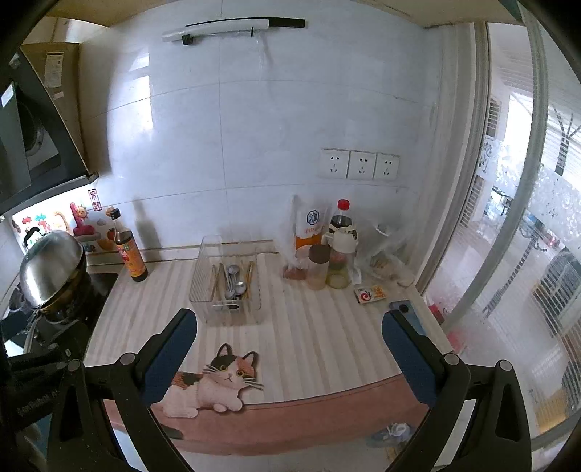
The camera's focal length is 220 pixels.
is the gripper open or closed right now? wide open
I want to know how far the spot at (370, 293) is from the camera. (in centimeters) Around 58.8 cm.
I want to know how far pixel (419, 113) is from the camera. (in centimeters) Pixel (419, 113) sits about 51.3 cm away.
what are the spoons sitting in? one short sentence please the spoons are in a clear container on the counter.
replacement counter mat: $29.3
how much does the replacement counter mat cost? $29.3
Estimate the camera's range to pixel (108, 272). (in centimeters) Around 60.5 cm.
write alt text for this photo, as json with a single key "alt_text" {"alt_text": "a robot gripper reaching over a kitchen counter with a cat sticker, a utensil container and some bottles by a tiled wall"}
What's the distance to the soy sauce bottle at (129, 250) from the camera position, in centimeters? About 52.7 cm.
